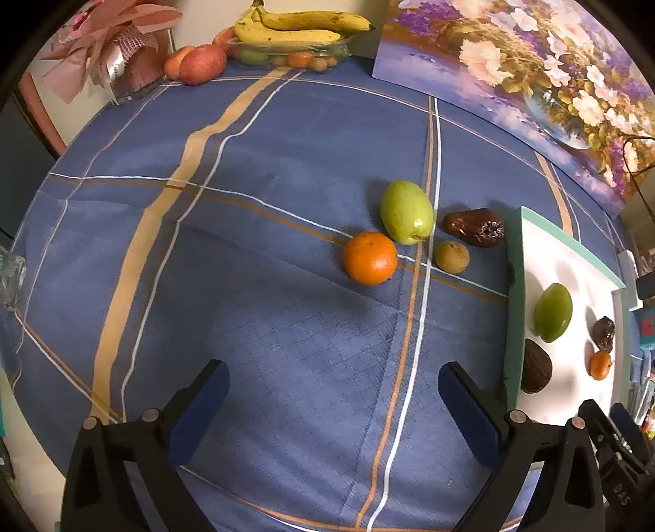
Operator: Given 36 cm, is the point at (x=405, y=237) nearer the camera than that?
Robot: Yes
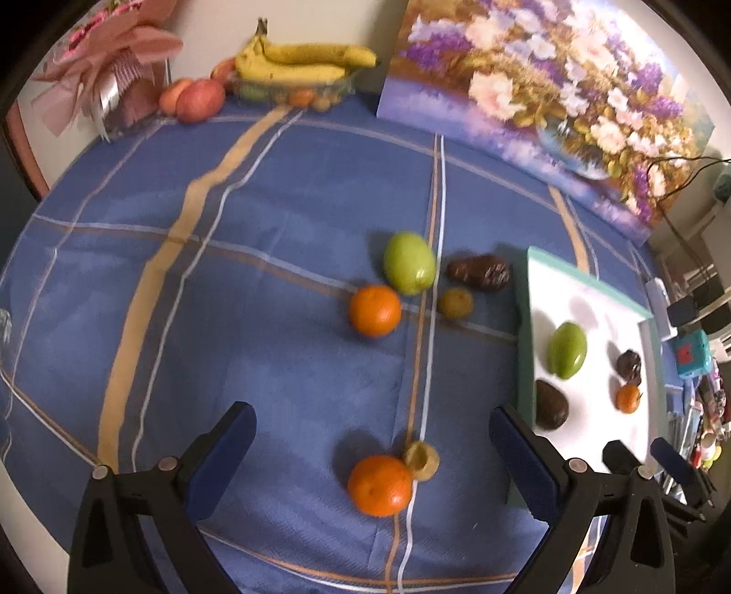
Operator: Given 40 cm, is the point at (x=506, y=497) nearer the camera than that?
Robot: Yes
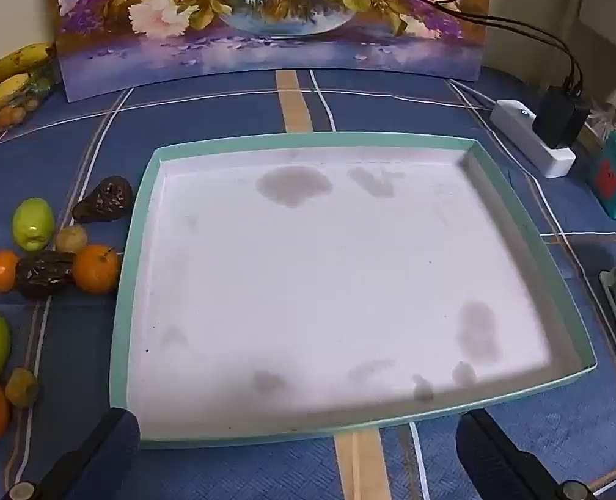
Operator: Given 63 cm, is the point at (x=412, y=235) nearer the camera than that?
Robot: Yes
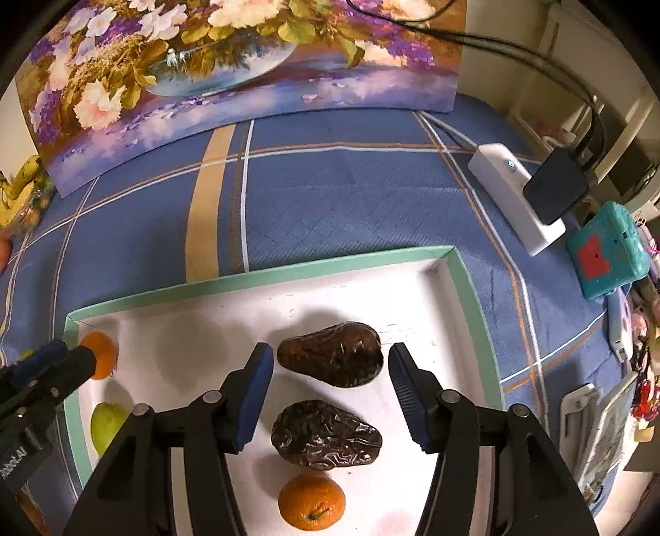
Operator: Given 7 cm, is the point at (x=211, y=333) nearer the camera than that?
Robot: No
